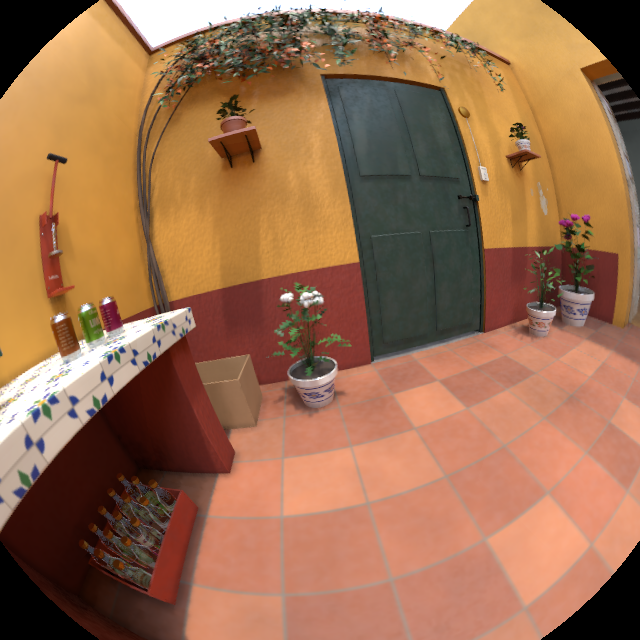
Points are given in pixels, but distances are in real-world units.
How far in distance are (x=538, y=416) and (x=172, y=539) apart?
1544 mm

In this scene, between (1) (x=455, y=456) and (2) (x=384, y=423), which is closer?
(1) (x=455, y=456)

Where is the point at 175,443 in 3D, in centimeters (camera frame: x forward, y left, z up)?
(74.4, 59.6, -51.0)

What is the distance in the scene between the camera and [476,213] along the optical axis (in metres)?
1.387

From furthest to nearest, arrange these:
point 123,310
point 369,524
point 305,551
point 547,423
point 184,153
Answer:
point 184,153 → point 123,310 → point 547,423 → point 369,524 → point 305,551

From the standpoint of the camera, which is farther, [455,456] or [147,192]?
[147,192]

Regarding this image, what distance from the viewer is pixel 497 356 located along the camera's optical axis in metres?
1.268

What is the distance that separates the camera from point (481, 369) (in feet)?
3.919

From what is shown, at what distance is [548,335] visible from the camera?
127.7 cm

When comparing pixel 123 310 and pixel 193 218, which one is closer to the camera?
pixel 123 310

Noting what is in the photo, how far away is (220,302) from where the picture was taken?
1369 mm

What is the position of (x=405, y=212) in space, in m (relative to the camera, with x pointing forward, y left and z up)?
(1.362, -0.563, 0.708)

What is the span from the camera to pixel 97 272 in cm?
79.1

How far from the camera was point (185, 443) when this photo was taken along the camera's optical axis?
0.747 meters

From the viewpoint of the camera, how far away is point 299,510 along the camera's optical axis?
625 millimetres

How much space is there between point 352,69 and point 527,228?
1990 mm

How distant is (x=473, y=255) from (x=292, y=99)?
1.719 m

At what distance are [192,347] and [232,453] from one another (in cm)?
82.0

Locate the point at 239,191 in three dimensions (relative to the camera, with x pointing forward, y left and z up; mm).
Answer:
(1205, 484, 772)

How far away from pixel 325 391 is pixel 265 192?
1.184 metres

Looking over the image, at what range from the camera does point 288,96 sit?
1038 mm

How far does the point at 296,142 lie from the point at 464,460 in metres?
1.844

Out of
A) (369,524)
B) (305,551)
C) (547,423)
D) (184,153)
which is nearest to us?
(305,551)
